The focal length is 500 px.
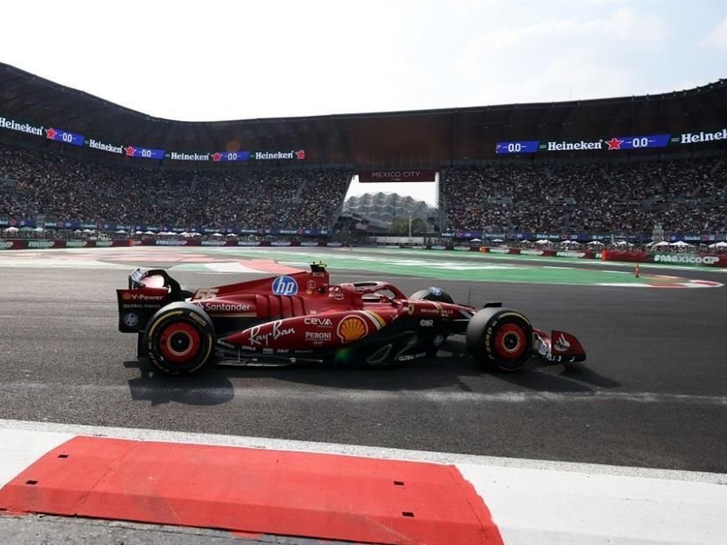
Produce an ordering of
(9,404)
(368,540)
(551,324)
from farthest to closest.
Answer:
(551,324)
(9,404)
(368,540)

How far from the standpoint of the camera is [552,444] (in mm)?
3770

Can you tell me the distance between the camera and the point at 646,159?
51.1 meters

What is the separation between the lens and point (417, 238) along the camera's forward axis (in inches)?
2196

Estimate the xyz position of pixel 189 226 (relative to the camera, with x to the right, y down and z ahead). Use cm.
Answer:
(-2103, -552, 6024)

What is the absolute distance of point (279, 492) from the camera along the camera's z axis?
112 inches

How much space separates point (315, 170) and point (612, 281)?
162 feet

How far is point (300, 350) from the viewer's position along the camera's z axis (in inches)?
214

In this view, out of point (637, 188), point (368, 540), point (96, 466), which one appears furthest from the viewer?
point (637, 188)

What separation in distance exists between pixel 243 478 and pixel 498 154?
56337 millimetres

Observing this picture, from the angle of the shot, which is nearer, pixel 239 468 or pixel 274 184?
pixel 239 468

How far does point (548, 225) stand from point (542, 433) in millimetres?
49062

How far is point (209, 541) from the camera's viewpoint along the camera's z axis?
2412mm

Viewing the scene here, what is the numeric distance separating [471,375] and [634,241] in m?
44.4

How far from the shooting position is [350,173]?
61.0 metres

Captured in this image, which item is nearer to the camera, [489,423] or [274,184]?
[489,423]

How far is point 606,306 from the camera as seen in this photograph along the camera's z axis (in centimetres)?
1090

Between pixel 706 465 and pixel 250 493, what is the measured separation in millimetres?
3104

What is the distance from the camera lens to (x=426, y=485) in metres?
3.00

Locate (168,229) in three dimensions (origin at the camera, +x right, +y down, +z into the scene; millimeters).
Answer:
(-23012, -5078, 58683)

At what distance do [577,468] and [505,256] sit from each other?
109 ft

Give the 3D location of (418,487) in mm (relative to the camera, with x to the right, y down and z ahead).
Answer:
(324, 1279, 2977)
